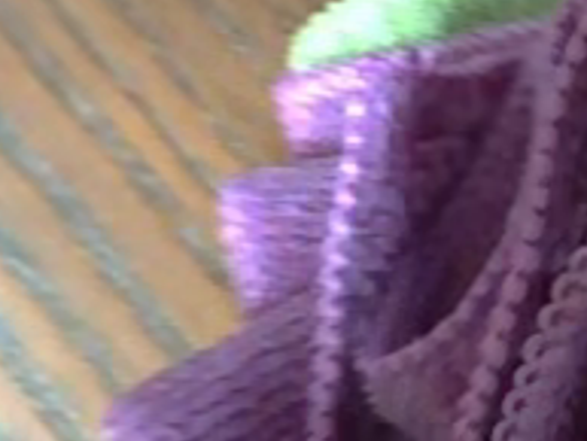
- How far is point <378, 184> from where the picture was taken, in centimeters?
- 11.5 centimeters.
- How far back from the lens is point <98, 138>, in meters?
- 0.160 meters.
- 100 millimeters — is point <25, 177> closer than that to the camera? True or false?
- False.
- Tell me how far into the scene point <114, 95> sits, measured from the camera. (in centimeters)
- 16.0 centimeters.
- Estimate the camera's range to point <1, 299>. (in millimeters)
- 158 millimeters.
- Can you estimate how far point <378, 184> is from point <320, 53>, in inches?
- 1.7 inches.
